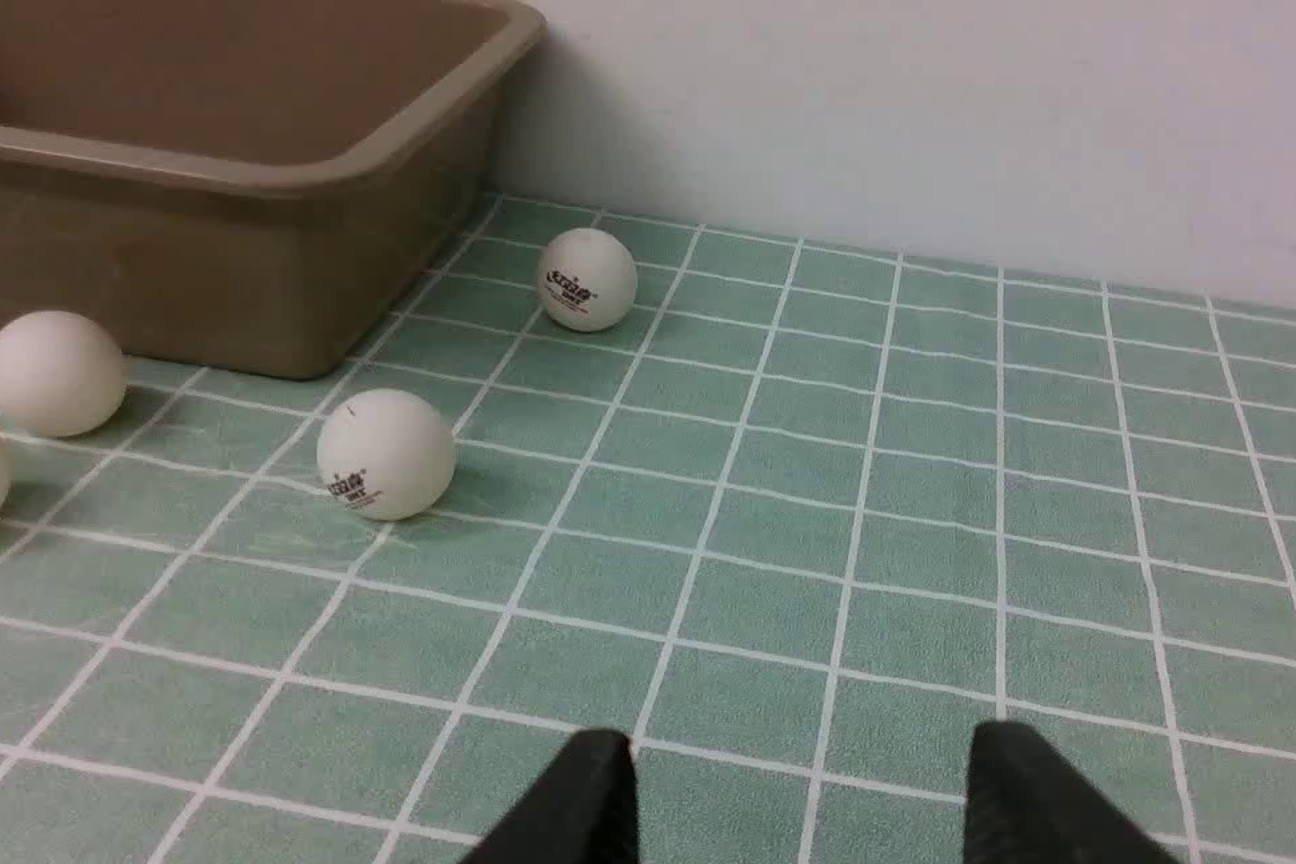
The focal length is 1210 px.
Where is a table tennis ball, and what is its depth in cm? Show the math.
Position in the image: (387, 444)
Edge pixels: (338, 406), (434, 502)
Span in the image = sqrt((434 - 338)**2 + (502 - 406)**2) = 136 px
Actual span ~ 4.0 cm
Distance = focal length * actual span / span in the image = 1210 * 4.0 / 136 = 35.6 cm
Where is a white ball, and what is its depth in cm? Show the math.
Position in the image: (55, 375)
Edge pixels: (55, 311), (55, 436)
Span in the image = 436 - 311 = 125 px
Actual span ~ 4.0 cm
Distance = focal length * actual span / span in the image = 1210 * 4.0 / 125 = 38.7 cm
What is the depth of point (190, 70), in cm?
55.3
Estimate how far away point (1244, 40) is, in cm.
50.6
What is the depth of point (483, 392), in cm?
44.5
